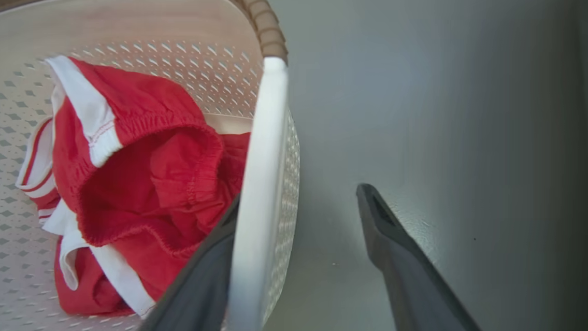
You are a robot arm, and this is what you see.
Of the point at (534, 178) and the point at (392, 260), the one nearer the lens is the point at (392, 260).
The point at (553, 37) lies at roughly 6.3 inches from the camera.
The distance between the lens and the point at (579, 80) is 5.7 inches.
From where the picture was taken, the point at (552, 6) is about 6.5 inches away.
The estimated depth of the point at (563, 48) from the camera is 6.0 inches.
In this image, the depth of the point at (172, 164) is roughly 5.8 inches.
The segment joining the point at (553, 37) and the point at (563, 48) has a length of 0.5 inches.
